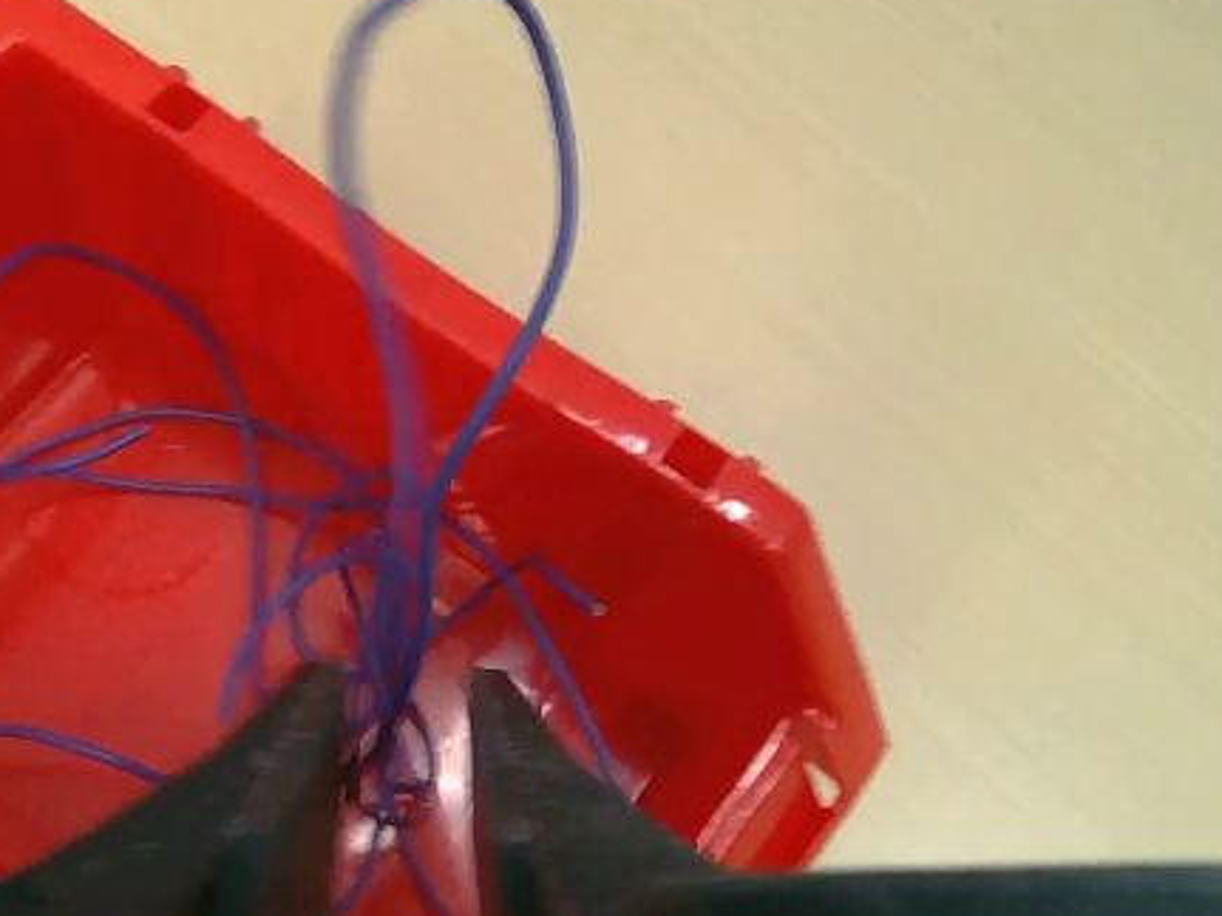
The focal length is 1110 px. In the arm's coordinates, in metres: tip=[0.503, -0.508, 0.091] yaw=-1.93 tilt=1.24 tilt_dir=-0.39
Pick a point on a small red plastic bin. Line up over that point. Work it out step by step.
Small red plastic bin: pixel (83, 616)
Going straight down, the gripper lands at: (390, 758)
Offset right in the picture ≈ -0.057 m
Offset up in the picture ≈ 0.026 m
Picture right, in the arm's axes = (cos(yaw), sin(yaw)) = (cos(-1.93), sin(-1.93)) = (-0.352, -0.936)
Picture up, in the arm's axes = (-sin(yaw), cos(yaw)) = (0.936, -0.352)
Move = offset right × picture right + offset up × picture up = -0.057 × (-0.352, -0.936) + 0.026 × (0.936, -0.352) = (0.044, 0.044) m
Goal = tip + move = (0.503, -0.508) + (0.044, 0.044) = (0.547, -0.464) m
Length of the move = √(0.044² + 0.044²) = 0.062 m
Lined up already (within 0.02 m)? 0.062 ≥ 0.02, so no
